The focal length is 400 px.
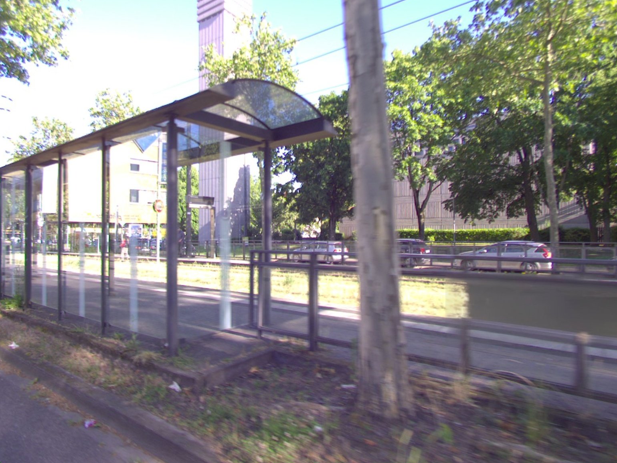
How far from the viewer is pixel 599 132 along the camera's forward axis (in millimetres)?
22908

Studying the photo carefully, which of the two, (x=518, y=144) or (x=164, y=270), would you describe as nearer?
(x=164, y=270)

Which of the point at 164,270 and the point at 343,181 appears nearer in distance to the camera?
the point at 164,270

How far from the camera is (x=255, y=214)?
52185 millimetres

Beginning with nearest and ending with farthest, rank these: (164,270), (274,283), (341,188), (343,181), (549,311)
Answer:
1. (549,311)
2. (274,283)
3. (164,270)
4. (343,181)
5. (341,188)

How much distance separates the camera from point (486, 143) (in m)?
38.1

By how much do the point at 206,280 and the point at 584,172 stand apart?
29.0 metres

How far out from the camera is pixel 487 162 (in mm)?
34506

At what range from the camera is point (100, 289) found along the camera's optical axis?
802cm

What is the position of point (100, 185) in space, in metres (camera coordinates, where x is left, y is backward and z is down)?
(2.45, -4.53, -0.53)

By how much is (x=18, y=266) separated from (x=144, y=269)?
37.1 ft

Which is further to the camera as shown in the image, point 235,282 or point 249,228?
point 249,228

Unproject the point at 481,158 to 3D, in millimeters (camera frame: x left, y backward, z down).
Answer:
(-14520, -35093, -5974)

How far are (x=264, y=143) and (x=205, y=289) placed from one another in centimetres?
662

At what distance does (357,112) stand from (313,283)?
925cm

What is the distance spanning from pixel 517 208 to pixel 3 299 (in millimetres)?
41054

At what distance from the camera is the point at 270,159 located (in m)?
5.01

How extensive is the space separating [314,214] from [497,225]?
2328cm

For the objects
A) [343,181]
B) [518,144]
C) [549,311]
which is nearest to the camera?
[549,311]

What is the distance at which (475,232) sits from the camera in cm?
4651

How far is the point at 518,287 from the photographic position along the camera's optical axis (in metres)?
10.4

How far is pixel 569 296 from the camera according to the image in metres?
9.48

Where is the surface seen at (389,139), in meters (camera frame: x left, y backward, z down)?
(-0.52, -2.64, -0.58)
